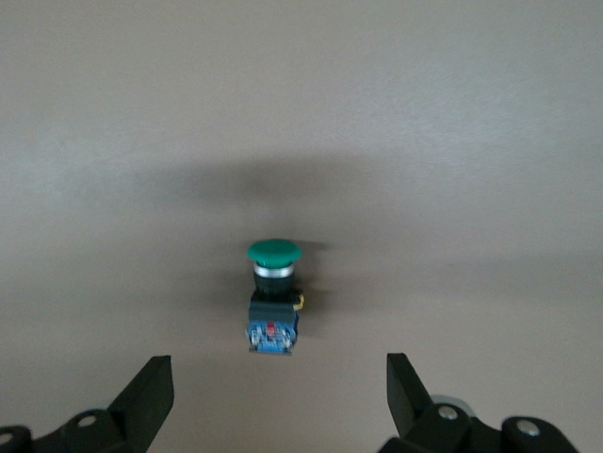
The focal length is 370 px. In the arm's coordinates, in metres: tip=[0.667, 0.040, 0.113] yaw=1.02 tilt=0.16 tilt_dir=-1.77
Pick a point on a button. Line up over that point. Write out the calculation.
Button: pixel (272, 298)
Spot straight below the gripper: (313, 275)
Error right in the picture ≈ -0.027 m
Error up in the picture ≈ -0.012 m
Picture right, in the arm's axes = (cos(yaw), sin(yaw)) = (cos(1.02), sin(1.02)) = (0.523, 0.852)
Picture up, in the arm's axes = (-sin(yaw), cos(yaw)) = (-0.852, 0.523)
Move = error right × picture right + error up × picture up = -0.027 × (0.523, 0.852) + (-0.012) × (-0.852, 0.523) = (-0.004, -0.029) m
Goal = tip + move = (0.667, 0.040) + (-0.004, -0.029) = (0.663, 0.011) m
Distance to move = √((-0.004)² + (-0.029)²) = 0.029 m
Lined up already (within 0.02 m)? 0.029 ≥ 0.02, so no
